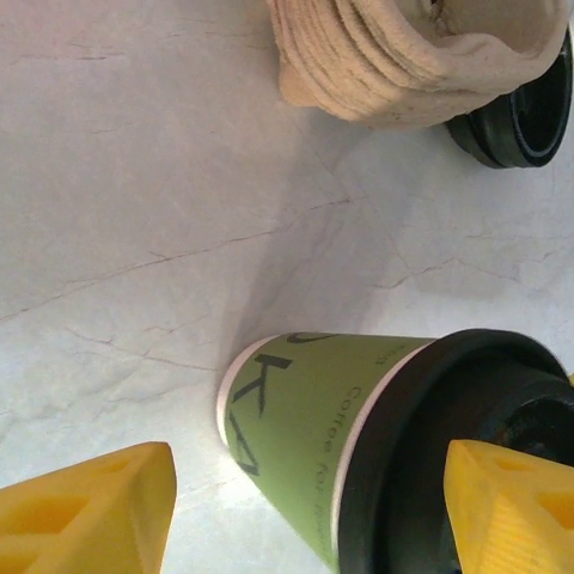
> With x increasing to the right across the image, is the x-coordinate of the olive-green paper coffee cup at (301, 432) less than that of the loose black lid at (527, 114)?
yes
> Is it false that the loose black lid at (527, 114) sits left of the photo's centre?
yes
